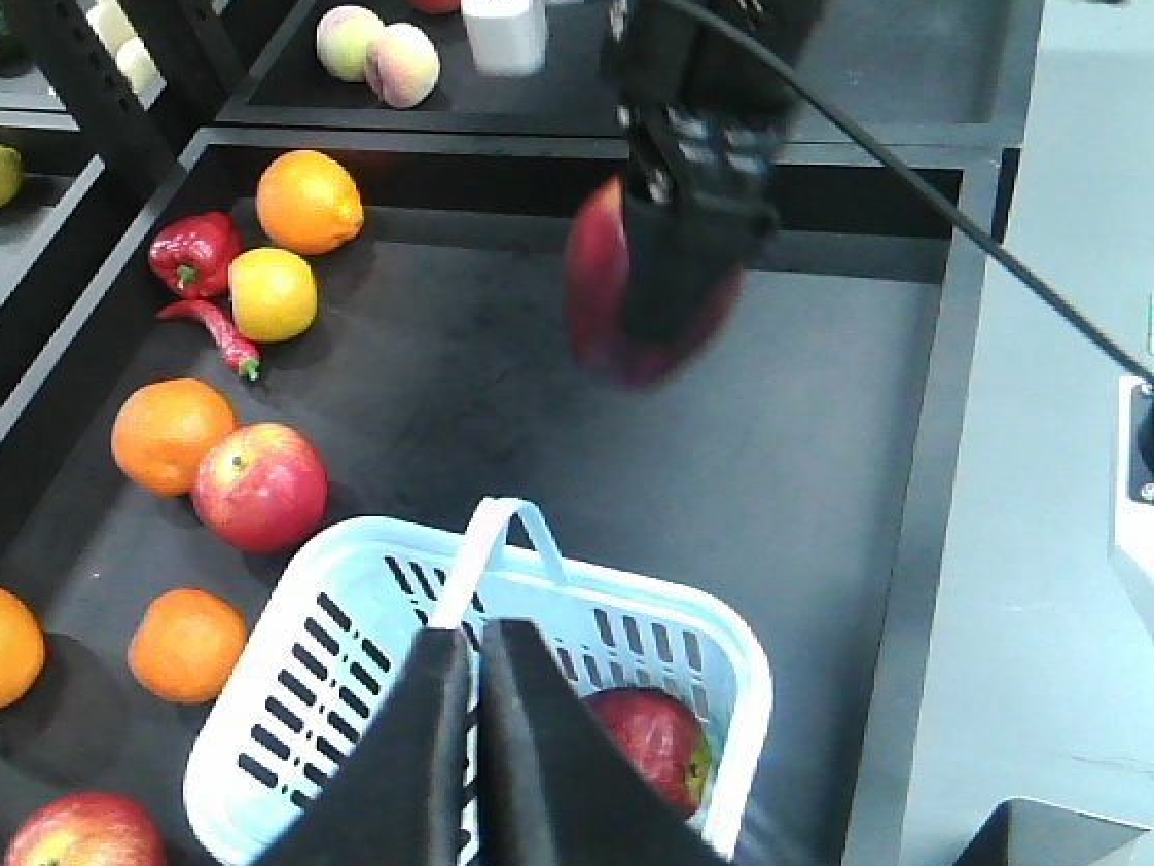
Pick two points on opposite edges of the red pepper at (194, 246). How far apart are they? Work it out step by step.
Real size ≈ 7.6 cm
Endpoints: (194, 217), (194, 297)
Size in the image = 297 - 217 = 80 px
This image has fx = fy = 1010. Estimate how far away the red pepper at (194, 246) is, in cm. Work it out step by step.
Depth = focal length * real size / size in the image = 1010 * 7.6 / 80 = 96.0 cm
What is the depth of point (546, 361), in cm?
82.2
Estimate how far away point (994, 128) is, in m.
0.734
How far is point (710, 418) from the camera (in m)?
0.744
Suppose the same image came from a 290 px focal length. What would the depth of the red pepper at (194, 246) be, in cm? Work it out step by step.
Depth = focal length * real size / size in the image = 290 * 7.6 / 80 = 27.6 cm
